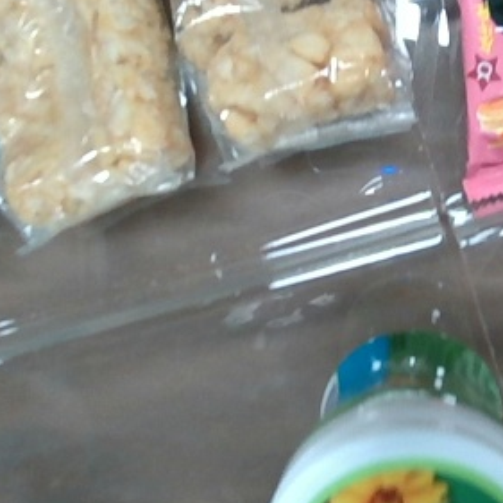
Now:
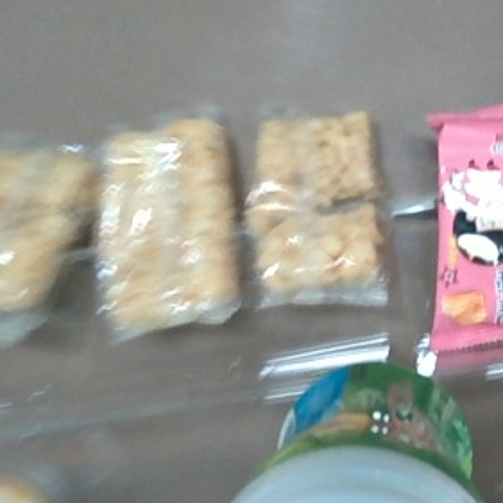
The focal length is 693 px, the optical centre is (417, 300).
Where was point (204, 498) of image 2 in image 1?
[193, 440]
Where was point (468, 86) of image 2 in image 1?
out of view
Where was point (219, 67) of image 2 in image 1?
out of view
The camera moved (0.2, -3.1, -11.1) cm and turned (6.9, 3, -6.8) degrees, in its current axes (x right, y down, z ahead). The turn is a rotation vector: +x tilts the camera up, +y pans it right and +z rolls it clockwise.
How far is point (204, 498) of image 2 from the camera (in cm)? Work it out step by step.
Match in image 1: (193, 440)
Lens distortion: small
Without the rotation = (193, 440) rotated by (-6.9, -3, 6.8) degrees = (124, 501)
Shift in x = 124 - 204 = -80 px
Pixels from centre = 124 - 417 = -293 px
Depth = (focal length * move right - pixels from centre * move ahead) / shift = (693 * 0.2 - (-293) * (-11.1)) / (-80) = (138.6 - 3252.3) / (-80) = -3113.7 / (-80) = 38.9 cm
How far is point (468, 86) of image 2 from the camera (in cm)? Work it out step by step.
Match in image 1: out of view, so can't triangulate
Depth: about 38.5 cm
